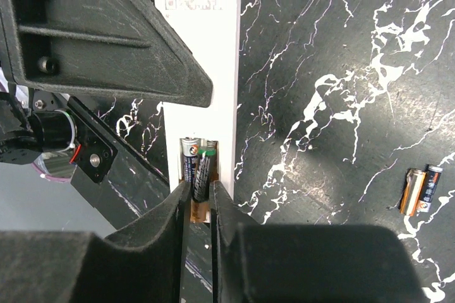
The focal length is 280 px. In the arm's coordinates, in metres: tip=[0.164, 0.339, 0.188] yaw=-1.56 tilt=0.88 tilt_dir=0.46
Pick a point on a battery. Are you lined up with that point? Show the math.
Battery: at (203, 173)
Going straight down, the gripper lands at: (199, 186)
Error right in the image ≈ 0.005 m
Error up in the image ≈ 0.008 m
Image right, in the arm's axes = (cos(yaw), sin(yaw)) = (cos(-1.56), sin(-1.56)) = (0.011, -1.000)
Image up, in the arm's axes = (-sin(yaw), cos(yaw)) = (1.000, 0.011)
Move = error right × image right + error up × image up = 0.005 × (0.011, -1.000) + 0.008 × (1.000, 0.011) = (0.008, -0.005) m
Target = tip + move = (0.164, 0.339) + (0.008, -0.005) = (0.172, 0.334) m
Length of the move = √(0.008² + (-0.005)²) = 0.009 m
Lined up (within 0.02 m)? 0.009 < 0.02, so yes
